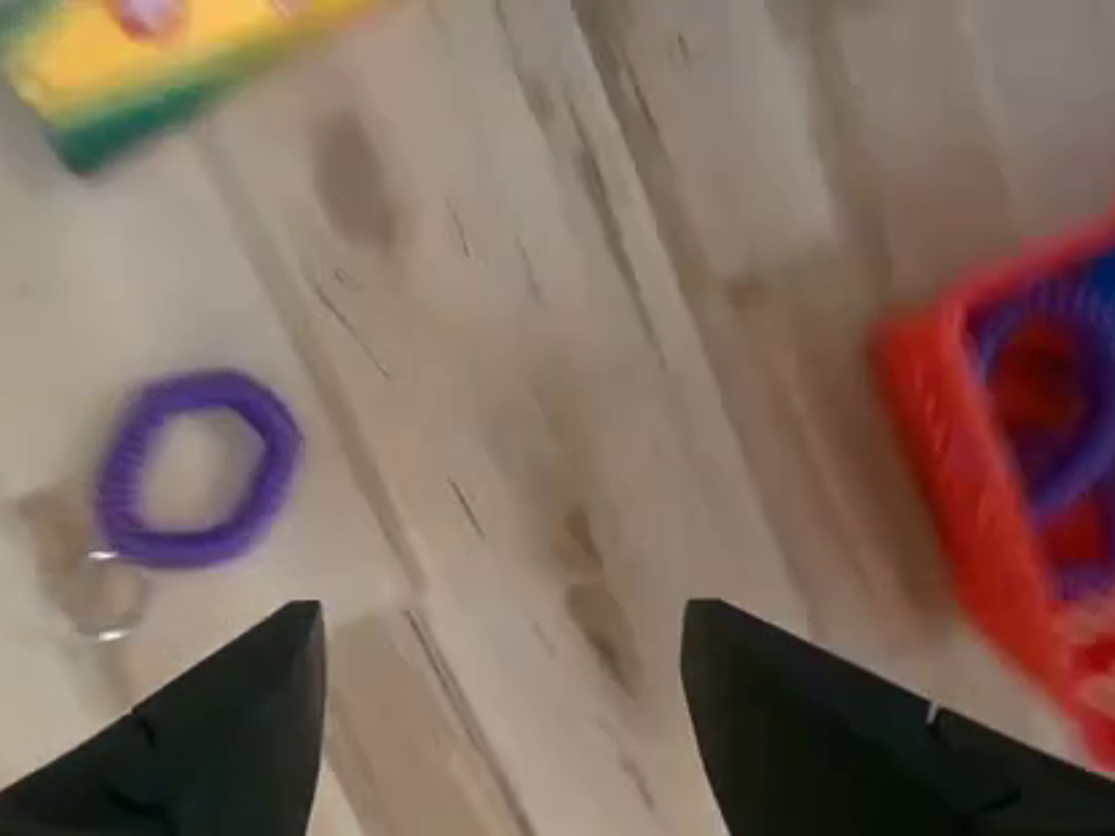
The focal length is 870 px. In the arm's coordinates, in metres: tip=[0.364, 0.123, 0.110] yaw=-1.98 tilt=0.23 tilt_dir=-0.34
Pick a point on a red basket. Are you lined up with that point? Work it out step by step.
Red basket: pixel (1092, 497)
Where the gripper would land: (486, 494)
Gap right in the image ~ 0.154 m
Gap up in the image ~ 0.000 m
Image right, in the arm's axes = (cos(yaw), sin(yaw)) = (cos(-1.98), sin(-1.98)) = (-0.398, -0.917)
Image up, in the arm's axes = (-sin(yaw), cos(yaw)) = (0.917, -0.398)
Move = gap right * image right + gap up * image up = 0.154 * (-0.398, -0.917) + 0.000 * (0.917, -0.398) = (-0.061, -0.141) m
Goal = tip + move = (0.364, 0.123) + (-0.061, -0.141) = (0.303, -0.018) m
Length of the move = sqrt((-0.061)**2 + (-0.141)**2) = 0.154 m
Lined up (within 0.02 m)? 0.154 >= 0.02, so no
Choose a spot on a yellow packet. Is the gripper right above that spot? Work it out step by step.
Yellow packet: pixel (167, 54)
Where the gripper would land: (486, 494)
Gap right in the image ~ -0.073 m
Gap up in the image ~ 0.103 m
Image right, in the arm's axes = (cos(yaw), sin(yaw)) = (cos(-1.98), sin(-1.98)) = (-0.398, -0.917)
Image up, in the arm's axes = (-sin(yaw), cos(yaw)) = (0.917, -0.398)
Move = gap right * image right + gap up * image up = -0.073 * (-0.398, -0.917) + 0.103 * (0.917, -0.398) = (0.124, 0.026) m
Goal = tip + move = (0.364, 0.123) + (0.124, 0.026) = (0.488, 0.149) m
Length of the move = sqrt(0.124**2 + 0.026**2) = 0.127 m
Lined up (within 0.02 m)? 0.127 >= 0.02, so no
